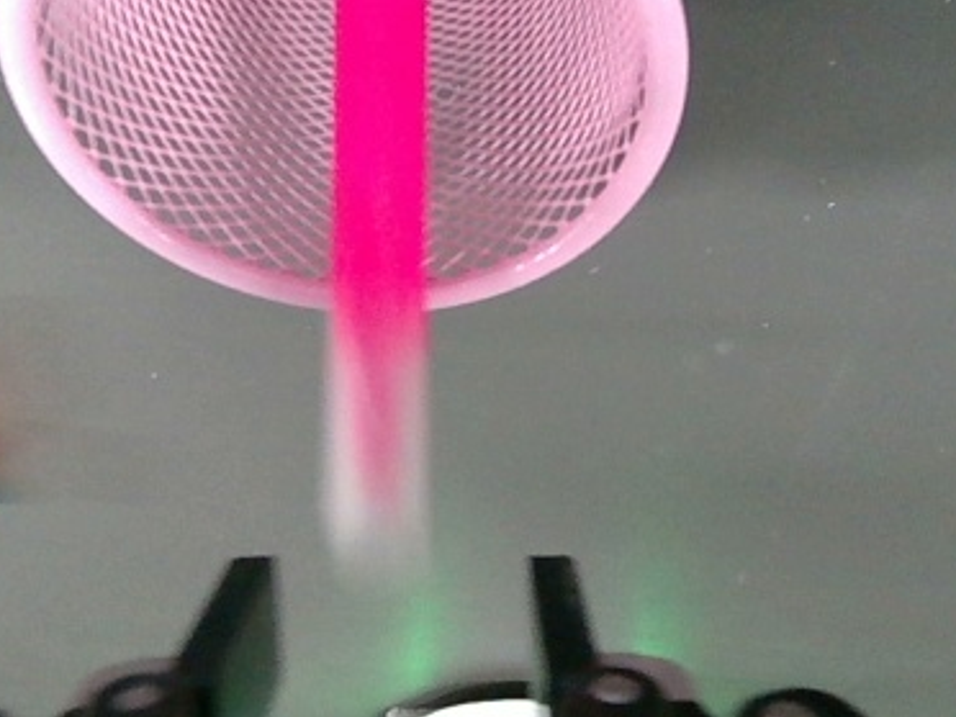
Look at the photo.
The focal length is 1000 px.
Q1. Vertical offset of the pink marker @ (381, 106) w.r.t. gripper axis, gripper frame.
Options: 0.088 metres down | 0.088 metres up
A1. 0.088 metres up

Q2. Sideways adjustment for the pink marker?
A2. 0.001 metres to the left

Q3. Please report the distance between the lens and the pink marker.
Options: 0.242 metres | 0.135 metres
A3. 0.135 metres

